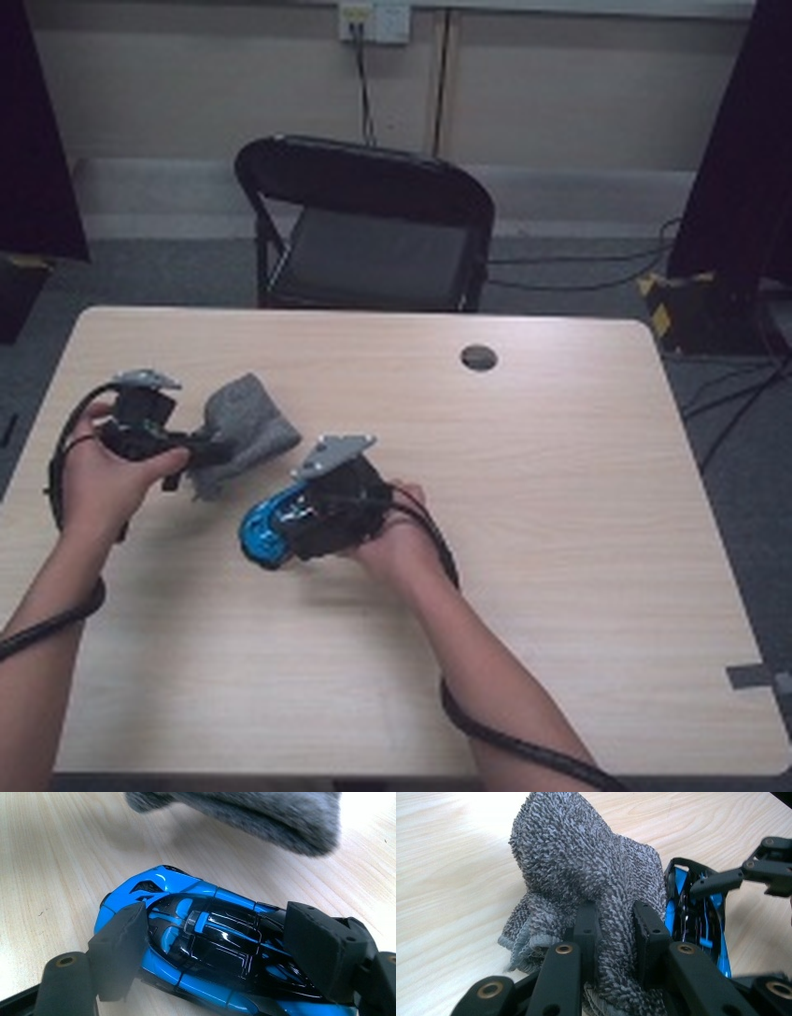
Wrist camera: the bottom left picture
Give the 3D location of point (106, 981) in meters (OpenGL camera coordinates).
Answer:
(-0.029, -0.025, -0.064)

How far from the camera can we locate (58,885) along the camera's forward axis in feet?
0.476

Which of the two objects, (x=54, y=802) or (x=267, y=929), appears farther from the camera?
(x=54, y=802)

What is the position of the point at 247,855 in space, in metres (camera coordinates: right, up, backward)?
(0.043, 0.042, -0.174)

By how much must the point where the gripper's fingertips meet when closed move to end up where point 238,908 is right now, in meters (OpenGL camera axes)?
(0.014, 0.004, -0.001)

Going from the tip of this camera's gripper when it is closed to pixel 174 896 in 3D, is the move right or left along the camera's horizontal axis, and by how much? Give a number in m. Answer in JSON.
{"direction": "left", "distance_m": 0.022}

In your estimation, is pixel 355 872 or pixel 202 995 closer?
pixel 202 995

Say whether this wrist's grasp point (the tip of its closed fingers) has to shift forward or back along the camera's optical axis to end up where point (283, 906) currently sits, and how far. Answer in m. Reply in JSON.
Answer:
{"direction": "forward", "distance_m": 0.037}

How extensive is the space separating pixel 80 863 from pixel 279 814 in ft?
0.473

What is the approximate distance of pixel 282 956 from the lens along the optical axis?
86 millimetres

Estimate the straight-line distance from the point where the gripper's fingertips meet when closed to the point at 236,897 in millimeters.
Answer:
18

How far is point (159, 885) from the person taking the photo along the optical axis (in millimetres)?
123

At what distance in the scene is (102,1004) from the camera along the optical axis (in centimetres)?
10.1

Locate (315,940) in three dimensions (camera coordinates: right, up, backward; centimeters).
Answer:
(4.1, -1.3, -7.1)

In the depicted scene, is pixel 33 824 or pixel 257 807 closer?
pixel 257 807

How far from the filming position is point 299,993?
79 millimetres

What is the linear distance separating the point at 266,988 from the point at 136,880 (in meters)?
0.094

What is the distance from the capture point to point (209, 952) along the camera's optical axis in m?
0.100

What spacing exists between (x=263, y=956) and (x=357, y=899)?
0.115m

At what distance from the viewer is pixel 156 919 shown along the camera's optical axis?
10.6 centimetres

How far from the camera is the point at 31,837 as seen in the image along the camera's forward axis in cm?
16.7

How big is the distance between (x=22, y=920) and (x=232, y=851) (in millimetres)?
159

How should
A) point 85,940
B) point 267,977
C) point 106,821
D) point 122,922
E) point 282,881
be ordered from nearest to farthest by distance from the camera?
point 122,922 → point 267,977 → point 85,940 → point 282,881 → point 106,821

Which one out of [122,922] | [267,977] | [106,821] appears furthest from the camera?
[106,821]

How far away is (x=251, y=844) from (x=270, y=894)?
5.4 cm

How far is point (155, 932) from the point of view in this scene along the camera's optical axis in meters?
0.100

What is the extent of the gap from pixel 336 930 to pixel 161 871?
0.319ft
